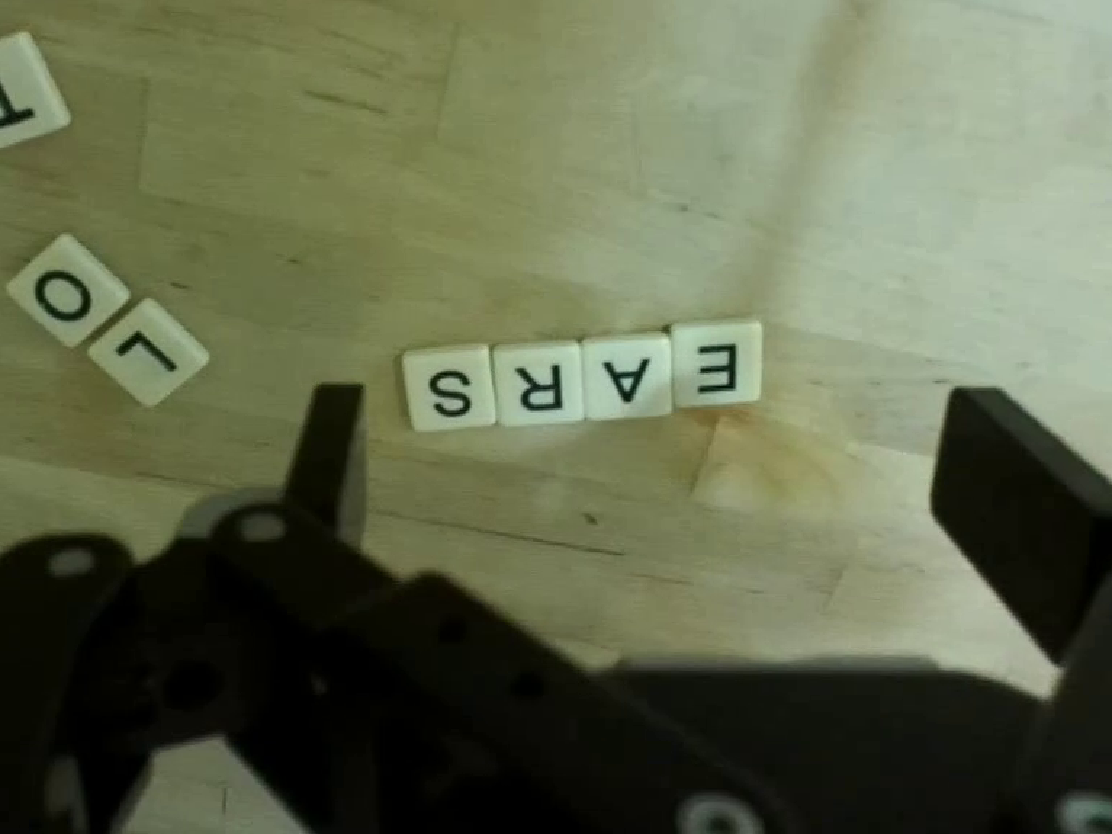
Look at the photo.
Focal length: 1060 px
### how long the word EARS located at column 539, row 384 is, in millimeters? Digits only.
76

